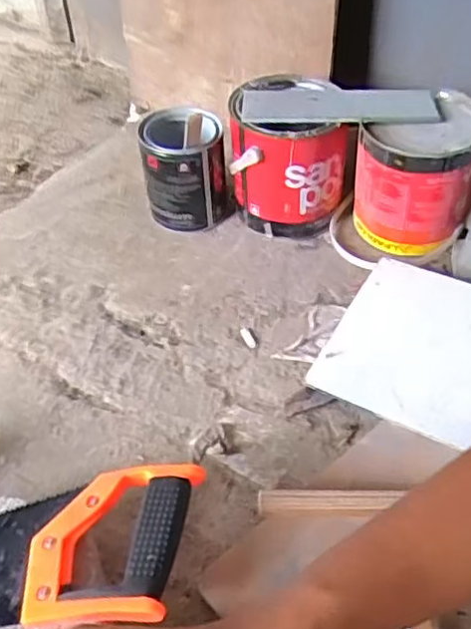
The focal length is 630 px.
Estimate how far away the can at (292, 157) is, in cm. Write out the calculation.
Edges: (290, 75), (290, 237)
Actual size ≈ 21.8 cm
Size in pixels = 237 − 75 = 162 px
Depth = focal length × actual size ÷ size in pixels = 630 × 21.8 ÷ 162 = 84.8 cm
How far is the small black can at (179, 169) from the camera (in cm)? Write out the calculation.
Edges: (185, 106), (185, 232)
Actual size ≈ 17.0 cm
Size in pixels = 232 − 106 = 126 px
Depth = focal length × actual size ÷ size in pixels = 630 × 17.0 ÷ 126 = 85.0 cm
